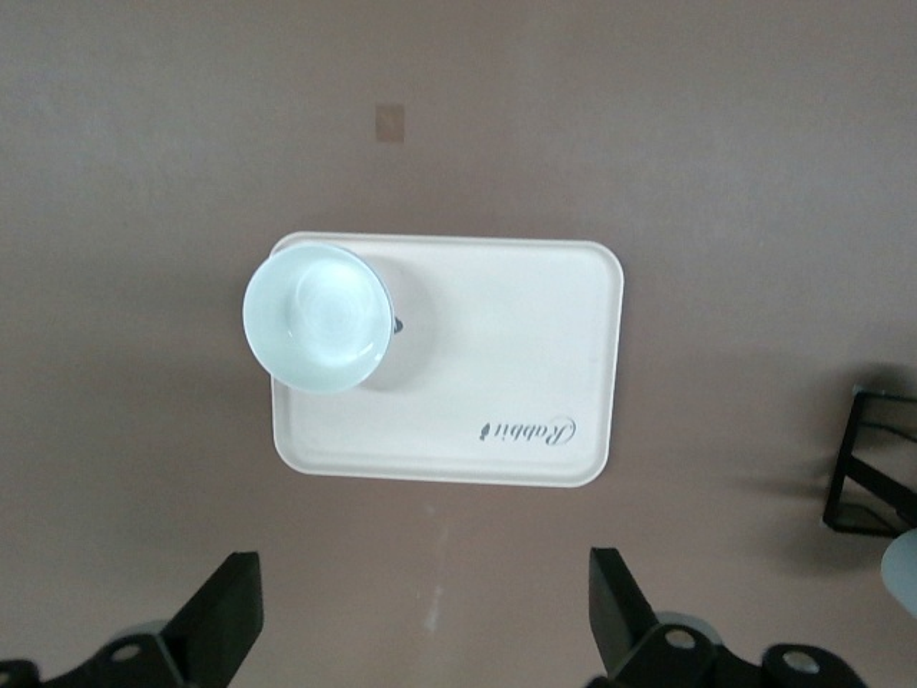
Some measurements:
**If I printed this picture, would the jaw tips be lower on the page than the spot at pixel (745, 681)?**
no

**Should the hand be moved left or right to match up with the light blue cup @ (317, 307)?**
left

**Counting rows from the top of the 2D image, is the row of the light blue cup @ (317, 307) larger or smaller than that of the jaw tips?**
smaller

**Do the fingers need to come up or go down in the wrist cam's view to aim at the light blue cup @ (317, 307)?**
up

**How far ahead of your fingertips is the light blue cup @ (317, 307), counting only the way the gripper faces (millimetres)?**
319 mm

